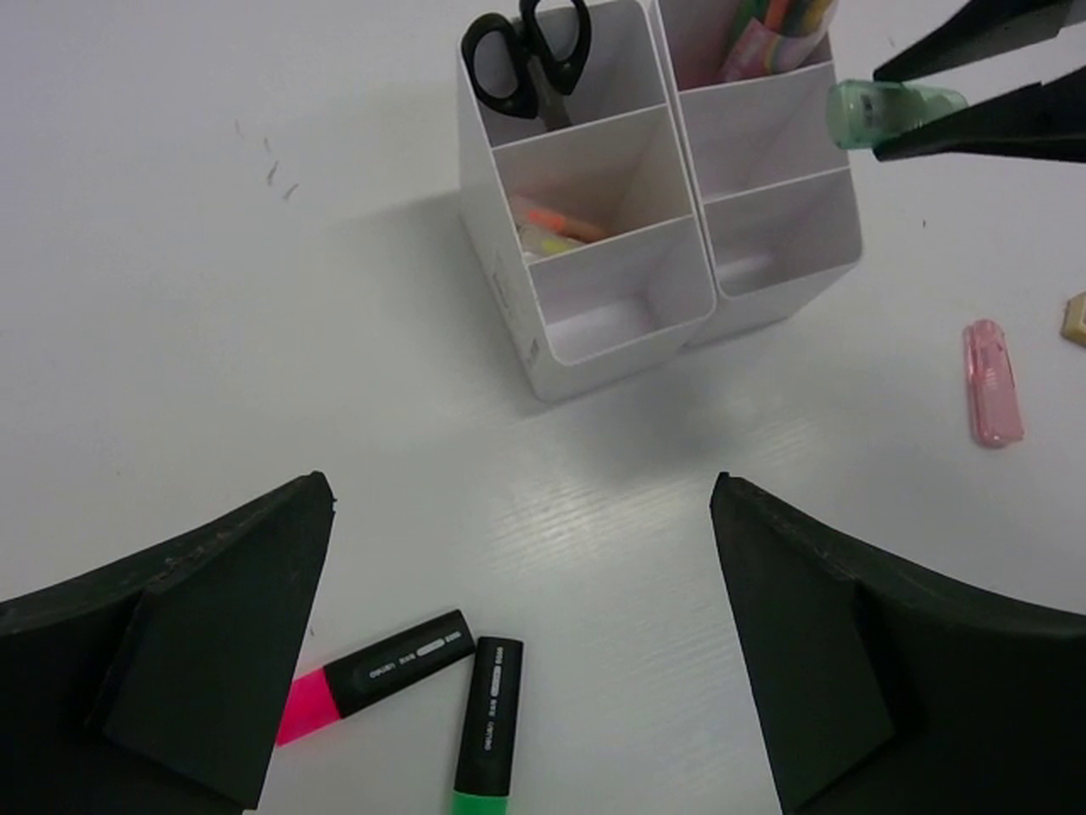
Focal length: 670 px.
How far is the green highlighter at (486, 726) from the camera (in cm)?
32.8
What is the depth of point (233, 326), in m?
0.381
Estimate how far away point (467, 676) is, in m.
0.346
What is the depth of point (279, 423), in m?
0.369
